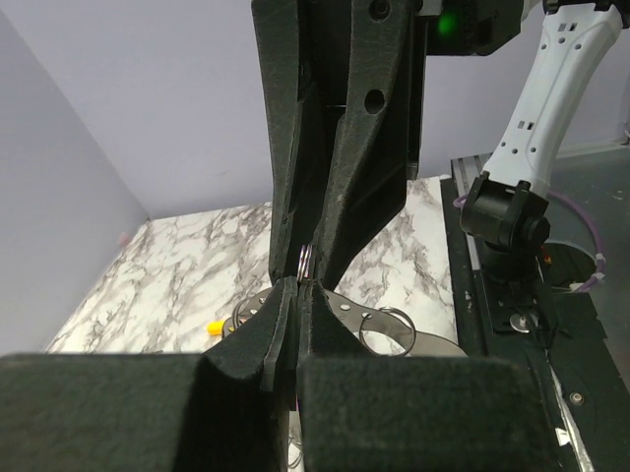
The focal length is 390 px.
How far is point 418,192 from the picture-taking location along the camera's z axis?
28.55 inches

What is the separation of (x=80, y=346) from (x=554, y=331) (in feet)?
2.393

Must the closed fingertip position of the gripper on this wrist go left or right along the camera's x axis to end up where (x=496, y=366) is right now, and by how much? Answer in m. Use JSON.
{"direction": "right", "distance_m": 0.022}

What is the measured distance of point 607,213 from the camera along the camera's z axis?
0.550 metres

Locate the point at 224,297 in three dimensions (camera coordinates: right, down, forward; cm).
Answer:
(-15.9, 9.6, 65.7)

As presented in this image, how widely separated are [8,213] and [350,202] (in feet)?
2.478

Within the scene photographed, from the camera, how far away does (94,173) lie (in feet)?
2.790

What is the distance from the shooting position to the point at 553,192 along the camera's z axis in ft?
2.020

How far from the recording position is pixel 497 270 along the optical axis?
49.6 cm

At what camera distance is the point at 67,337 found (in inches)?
27.49

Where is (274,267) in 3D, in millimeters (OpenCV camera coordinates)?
(-18, 11, 156)

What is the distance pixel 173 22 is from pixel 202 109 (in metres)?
0.159

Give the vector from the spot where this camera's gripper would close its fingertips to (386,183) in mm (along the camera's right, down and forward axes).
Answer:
(39, -46, 33)

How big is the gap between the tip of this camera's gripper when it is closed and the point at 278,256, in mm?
17

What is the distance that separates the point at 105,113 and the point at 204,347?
563mm

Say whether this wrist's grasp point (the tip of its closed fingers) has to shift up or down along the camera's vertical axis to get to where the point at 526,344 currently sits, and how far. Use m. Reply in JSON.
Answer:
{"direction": "down", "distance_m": 0.101}

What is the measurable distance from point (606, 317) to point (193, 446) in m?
0.530

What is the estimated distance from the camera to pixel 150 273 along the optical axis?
0.779 metres

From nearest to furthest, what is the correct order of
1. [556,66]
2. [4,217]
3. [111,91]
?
[556,66]
[4,217]
[111,91]

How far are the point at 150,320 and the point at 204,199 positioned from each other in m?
0.351

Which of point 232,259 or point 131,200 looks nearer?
point 232,259

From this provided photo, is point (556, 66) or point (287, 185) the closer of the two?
point (287, 185)

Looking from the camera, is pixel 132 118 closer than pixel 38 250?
No

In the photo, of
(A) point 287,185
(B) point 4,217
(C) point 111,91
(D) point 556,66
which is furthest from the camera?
(C) point 111,91

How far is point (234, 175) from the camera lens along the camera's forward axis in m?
0.867

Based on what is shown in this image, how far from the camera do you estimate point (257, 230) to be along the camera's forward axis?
0.784 m

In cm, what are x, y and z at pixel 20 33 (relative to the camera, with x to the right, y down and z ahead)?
(-56.2, -39.0, 72.1)
